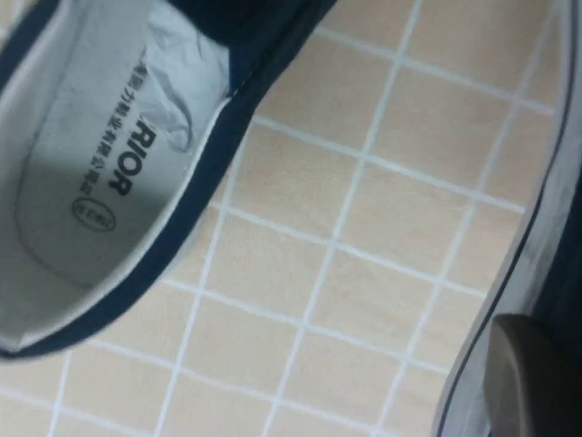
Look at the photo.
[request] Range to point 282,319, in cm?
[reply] Approximately 24.4 cm.
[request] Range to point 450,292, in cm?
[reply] Approximately 23.0 cm.
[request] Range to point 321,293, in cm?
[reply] Approximately 23.8 cm.
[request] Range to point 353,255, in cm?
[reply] Approximately 23.2 cm.
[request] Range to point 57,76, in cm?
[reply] Approximately 19.2 cm.
